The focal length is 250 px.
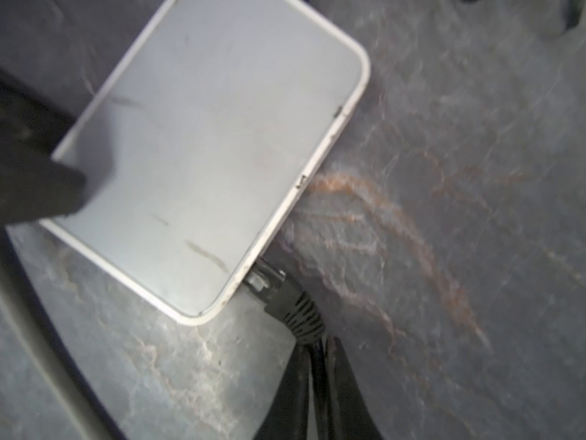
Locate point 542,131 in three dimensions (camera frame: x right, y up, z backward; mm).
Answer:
(117, 39, -104)

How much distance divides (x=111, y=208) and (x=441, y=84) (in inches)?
5.41

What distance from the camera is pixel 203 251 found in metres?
0.084

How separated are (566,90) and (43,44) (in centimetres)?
22.9

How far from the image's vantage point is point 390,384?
4.12 inches

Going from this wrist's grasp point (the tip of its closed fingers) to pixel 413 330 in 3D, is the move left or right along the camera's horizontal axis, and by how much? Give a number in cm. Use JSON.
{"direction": "right", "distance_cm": 4.5}

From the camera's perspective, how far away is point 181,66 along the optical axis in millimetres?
85

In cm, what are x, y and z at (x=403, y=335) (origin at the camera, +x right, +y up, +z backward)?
(4.8, -4.7, -10.5)

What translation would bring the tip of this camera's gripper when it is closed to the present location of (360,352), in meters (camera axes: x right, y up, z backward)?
(0.021, -0.005, -0.009)

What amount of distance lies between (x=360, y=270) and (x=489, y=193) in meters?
0.068

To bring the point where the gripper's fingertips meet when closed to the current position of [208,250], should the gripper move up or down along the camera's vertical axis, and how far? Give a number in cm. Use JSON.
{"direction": "up", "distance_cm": 3.8}

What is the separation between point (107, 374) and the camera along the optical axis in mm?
106

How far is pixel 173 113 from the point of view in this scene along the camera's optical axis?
0.278 feet

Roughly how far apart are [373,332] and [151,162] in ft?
0.342

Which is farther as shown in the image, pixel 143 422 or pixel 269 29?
pixel 143 422

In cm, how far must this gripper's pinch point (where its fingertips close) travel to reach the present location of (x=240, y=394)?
3.6

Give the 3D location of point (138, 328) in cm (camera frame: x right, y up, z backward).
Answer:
(-6.0, -4.0, -10.5)

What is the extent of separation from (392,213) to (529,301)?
0.075 metres

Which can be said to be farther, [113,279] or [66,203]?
[113,279]

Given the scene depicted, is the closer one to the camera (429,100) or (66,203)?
(66,203)

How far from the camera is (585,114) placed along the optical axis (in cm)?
10.4

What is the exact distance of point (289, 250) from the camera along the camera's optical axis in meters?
0.105

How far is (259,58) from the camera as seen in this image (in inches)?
3.32

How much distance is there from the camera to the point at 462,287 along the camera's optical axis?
0.104 meters

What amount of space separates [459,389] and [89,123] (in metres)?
0.172
